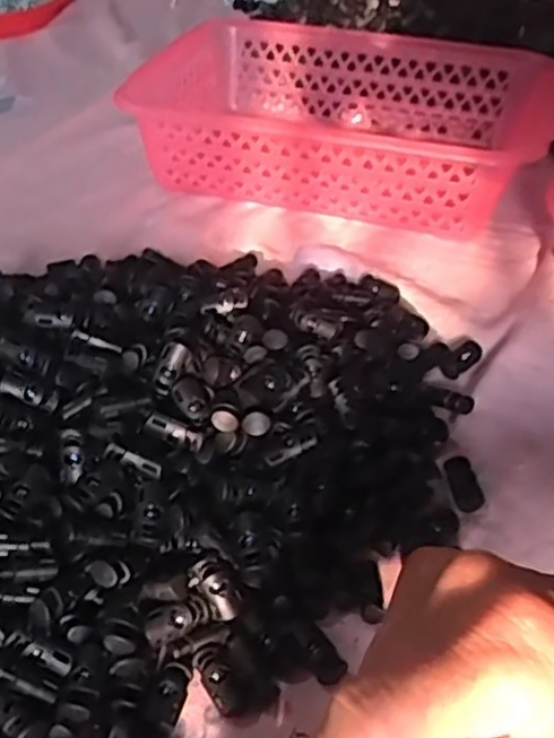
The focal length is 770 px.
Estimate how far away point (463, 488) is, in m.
0.370
